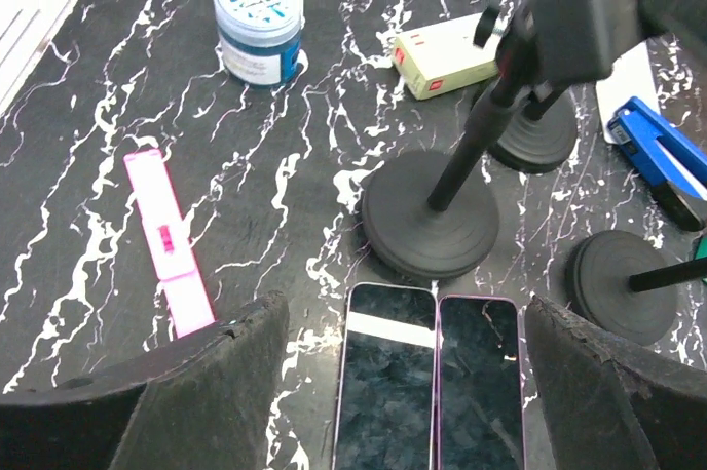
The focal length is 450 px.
If this photo were flipped left to right, would the phone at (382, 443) appear to the left or right of the blue stapler?
Answer: Right.
If the phone were turned to face toward the blue stapler, which way would it face in the image, left or right?
Answer: Right.
Does a band rising from the image's bottom edge touch the blue stapler before it touches the phone?
Answer: No.
